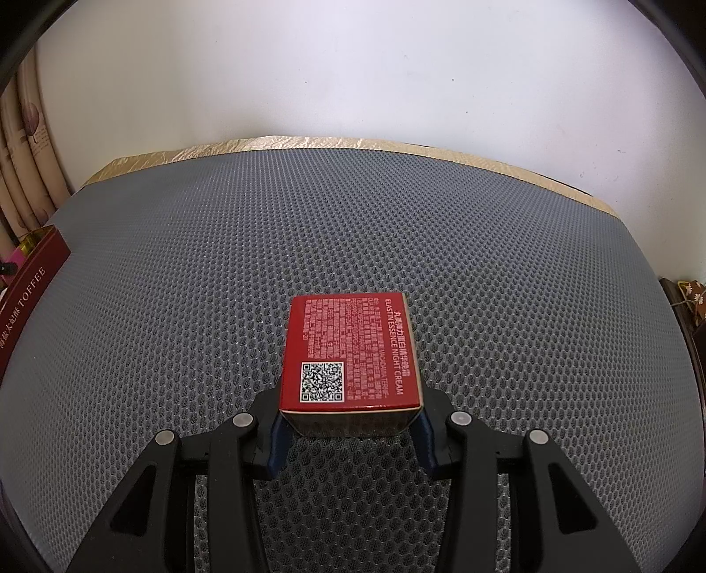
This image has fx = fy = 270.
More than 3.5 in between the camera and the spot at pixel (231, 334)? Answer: yep
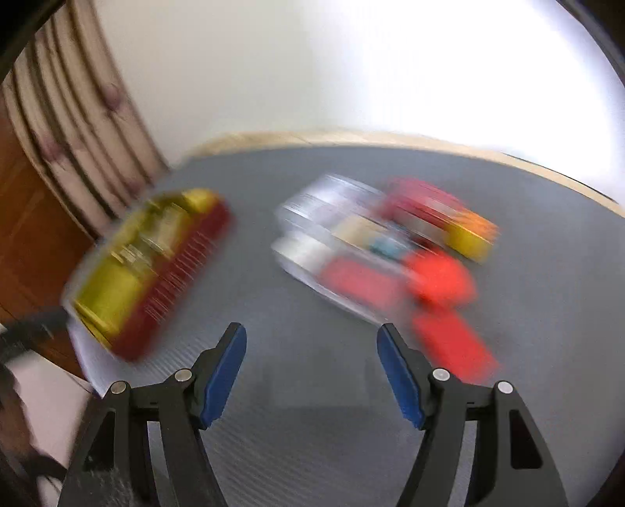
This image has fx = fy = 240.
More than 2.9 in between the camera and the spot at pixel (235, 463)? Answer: yep
